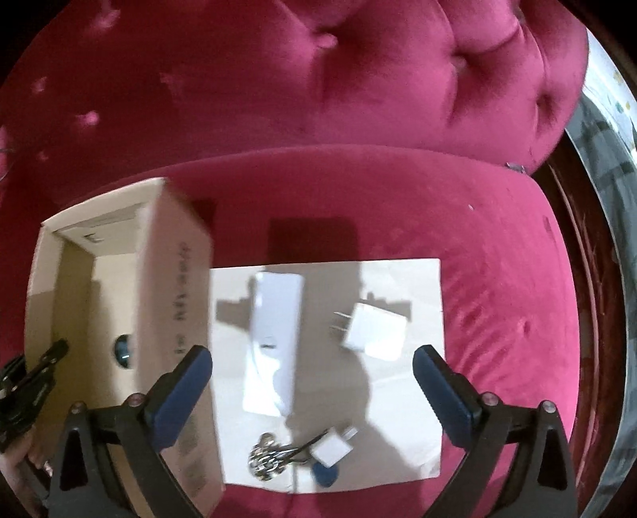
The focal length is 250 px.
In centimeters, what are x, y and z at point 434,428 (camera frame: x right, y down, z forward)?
(12.5, 15.8, 20.0)

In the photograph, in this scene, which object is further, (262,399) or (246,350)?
(246,350)

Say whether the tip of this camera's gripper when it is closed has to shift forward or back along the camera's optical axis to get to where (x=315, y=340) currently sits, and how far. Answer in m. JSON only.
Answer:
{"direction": "forward", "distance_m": 0.098}

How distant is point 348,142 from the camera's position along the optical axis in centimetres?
30.5

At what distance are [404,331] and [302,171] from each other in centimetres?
22.0

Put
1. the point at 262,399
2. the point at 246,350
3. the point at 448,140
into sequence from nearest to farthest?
the point at 262,399 → the point at 246,350 → the point at 448,140

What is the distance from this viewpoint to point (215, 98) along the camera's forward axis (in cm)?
22.5

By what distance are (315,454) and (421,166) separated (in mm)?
359

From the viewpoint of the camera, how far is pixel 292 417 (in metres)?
0.210

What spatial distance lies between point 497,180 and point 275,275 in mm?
363

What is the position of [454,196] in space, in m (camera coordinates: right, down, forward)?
(0.183, -0.106, 0.272)

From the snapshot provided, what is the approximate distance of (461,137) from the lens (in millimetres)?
276

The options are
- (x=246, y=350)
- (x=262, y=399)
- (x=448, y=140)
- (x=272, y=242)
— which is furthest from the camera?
(x=448, y=140)

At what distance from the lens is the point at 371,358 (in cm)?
22.1

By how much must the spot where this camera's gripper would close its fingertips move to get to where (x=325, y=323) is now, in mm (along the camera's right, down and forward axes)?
(9, 8, 102)

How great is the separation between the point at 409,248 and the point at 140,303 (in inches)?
9.89

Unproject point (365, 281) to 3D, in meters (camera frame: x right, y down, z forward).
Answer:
(0.050, 0.005, 0.239)

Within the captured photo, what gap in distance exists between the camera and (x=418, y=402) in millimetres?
208

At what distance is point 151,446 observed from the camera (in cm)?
4.5

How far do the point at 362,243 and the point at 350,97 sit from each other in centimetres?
18.8

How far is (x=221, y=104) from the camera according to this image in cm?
23.6

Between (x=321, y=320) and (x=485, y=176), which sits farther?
(x=485, y=176)

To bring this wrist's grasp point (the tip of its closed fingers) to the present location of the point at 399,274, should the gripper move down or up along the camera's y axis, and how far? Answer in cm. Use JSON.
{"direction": "up", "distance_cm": 3.9}

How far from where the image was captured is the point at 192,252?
20.5cm

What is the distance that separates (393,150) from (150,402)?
0.363 meters

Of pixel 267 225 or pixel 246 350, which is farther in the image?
pixel 267 225

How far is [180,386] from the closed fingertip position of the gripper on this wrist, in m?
0.075
